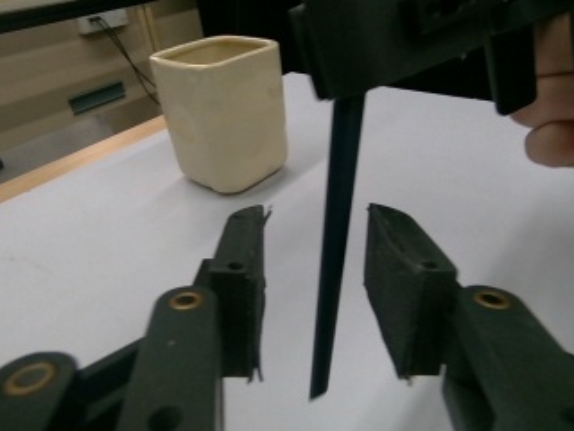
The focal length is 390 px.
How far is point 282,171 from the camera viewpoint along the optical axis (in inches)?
13.87

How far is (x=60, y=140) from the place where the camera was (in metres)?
1.889

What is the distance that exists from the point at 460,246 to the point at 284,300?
119mm

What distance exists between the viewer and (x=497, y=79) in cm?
14.0

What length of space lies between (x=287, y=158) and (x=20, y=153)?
1.922 metres

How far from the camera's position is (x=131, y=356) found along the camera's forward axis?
0.070 metres

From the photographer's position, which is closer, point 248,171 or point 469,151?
point 248,171

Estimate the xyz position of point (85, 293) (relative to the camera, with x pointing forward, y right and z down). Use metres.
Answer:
(0.247, -0.130, 0.050)

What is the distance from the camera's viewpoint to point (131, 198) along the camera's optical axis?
0.338m

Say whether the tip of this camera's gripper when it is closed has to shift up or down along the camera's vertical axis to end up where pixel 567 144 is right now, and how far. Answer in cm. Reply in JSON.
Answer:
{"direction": "up", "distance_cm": 3.5}

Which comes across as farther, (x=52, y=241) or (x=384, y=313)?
(x=52, y=241)

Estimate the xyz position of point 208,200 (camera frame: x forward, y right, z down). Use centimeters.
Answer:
(32.3, -6.5, -1.3)

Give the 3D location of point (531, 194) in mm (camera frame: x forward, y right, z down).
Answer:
(293, 182, -15)

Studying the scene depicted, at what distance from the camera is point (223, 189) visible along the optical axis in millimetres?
320

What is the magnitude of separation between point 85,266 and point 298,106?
31.4 cm

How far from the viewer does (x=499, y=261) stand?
0.788 feet

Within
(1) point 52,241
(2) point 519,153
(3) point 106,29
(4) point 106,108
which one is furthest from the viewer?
(4) point 106,108

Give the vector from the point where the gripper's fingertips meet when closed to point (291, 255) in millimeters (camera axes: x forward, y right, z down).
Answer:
(146, -4, 20)

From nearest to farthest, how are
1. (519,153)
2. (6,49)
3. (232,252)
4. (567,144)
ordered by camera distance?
(232,252) < (567,144) < (519,153) < (6,49)

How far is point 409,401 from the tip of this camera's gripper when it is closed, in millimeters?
108

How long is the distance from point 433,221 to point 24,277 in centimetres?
28.9

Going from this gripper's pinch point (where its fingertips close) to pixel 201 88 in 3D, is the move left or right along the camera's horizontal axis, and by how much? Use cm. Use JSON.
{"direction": "left", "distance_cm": 6.6}

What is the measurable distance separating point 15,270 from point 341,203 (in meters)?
0.274

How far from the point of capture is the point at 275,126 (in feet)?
1.040

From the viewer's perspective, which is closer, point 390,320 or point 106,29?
point 390,320

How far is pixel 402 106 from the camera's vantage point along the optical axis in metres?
0.452

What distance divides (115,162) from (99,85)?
3.816 feet
